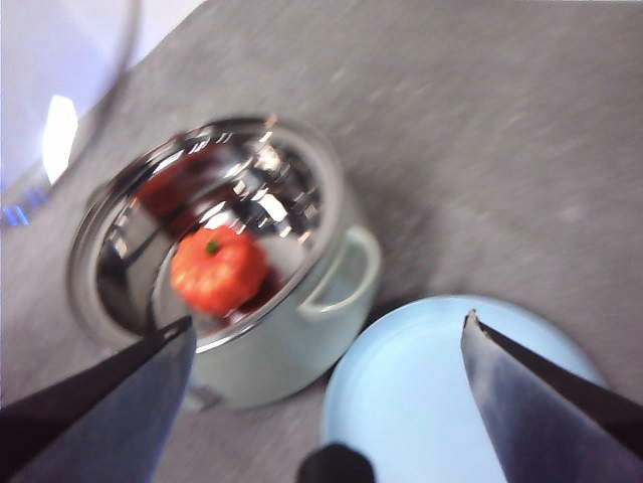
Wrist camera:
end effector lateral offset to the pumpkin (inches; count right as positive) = -3.5
